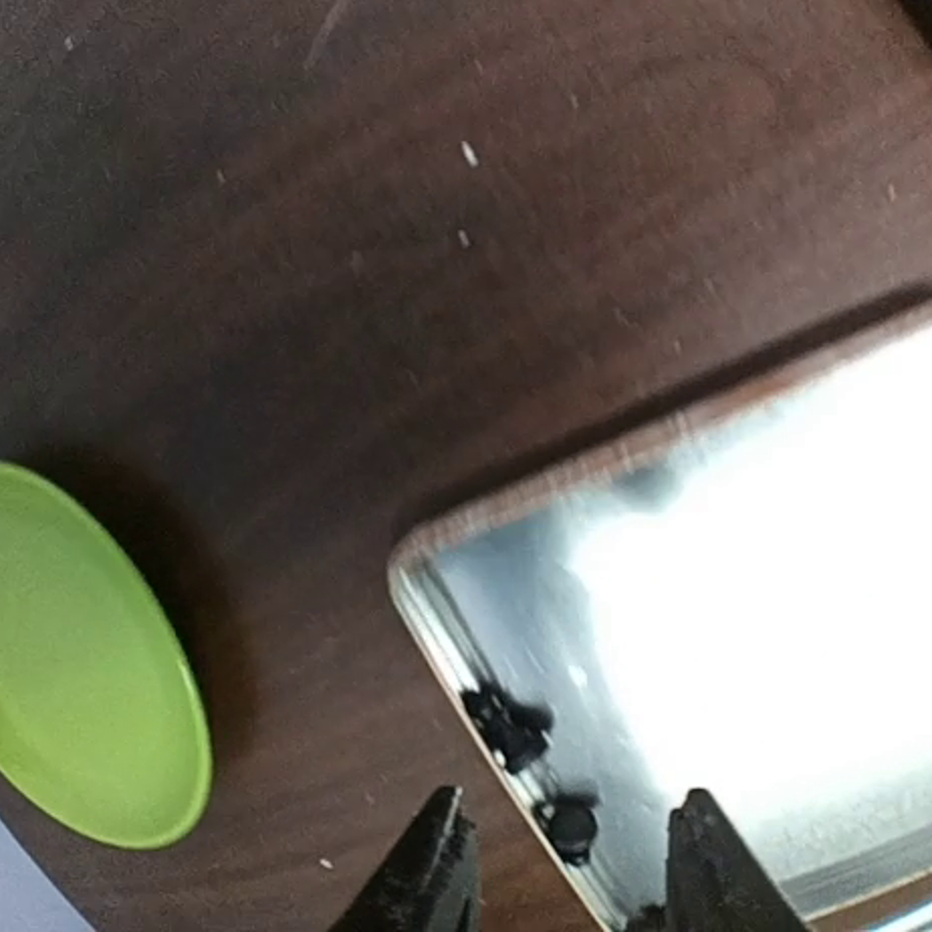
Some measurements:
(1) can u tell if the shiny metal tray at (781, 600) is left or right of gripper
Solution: right
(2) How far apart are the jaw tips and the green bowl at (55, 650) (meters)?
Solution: 0.212
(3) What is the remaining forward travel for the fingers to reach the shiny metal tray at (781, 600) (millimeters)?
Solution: 79
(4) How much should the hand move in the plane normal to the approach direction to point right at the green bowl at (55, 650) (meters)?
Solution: left by 0.187, then down by 0.054
